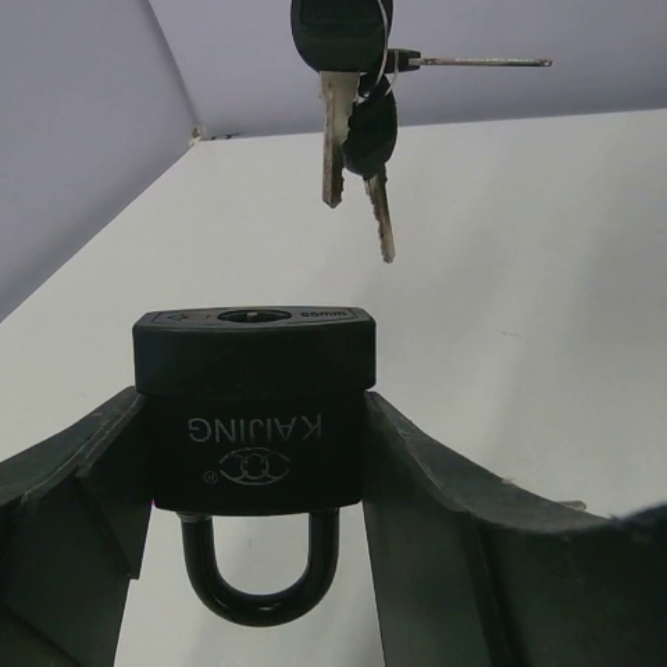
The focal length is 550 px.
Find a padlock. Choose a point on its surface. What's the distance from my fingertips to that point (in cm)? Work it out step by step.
Where the fingertips would meet: pixel (258, 398), depth ≈ 15.0 cm
Padlock: pixel (253, 375), depth ≈ 11.9 cm
Ahead = object depth - fingertip depth = 11.9 - 15.0 = -3.1 cm
Right of the fingertips ≈ 0.0 cm
Down from the fingertips ≈ -0.8 cm
Straight-line distance = sqrt(ahead^2 + right^2 + down^2) = sqrt((-3.1)^2 + 0.0^2 + (-0.8)^2) = 3.2 cm
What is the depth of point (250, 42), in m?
0.701
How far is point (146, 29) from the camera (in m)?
0.726
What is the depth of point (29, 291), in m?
0.618
